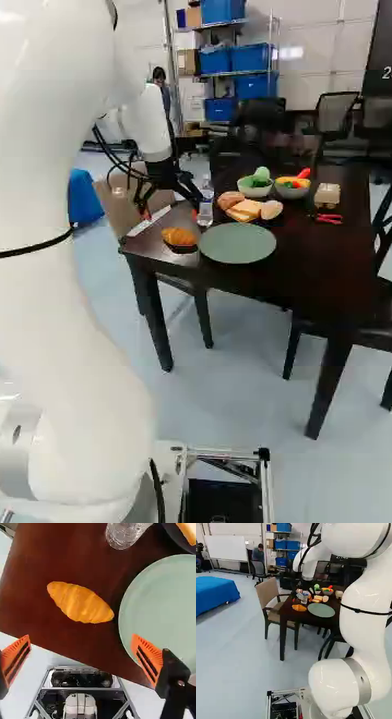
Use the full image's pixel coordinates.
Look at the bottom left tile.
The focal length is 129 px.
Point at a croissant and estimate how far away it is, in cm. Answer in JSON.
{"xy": [80, 603], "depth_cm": 23.7}
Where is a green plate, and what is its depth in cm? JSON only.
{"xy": [177, 611], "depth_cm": 27.8}
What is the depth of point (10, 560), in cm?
27.5
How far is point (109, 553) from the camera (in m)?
0.27
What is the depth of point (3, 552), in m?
0.99
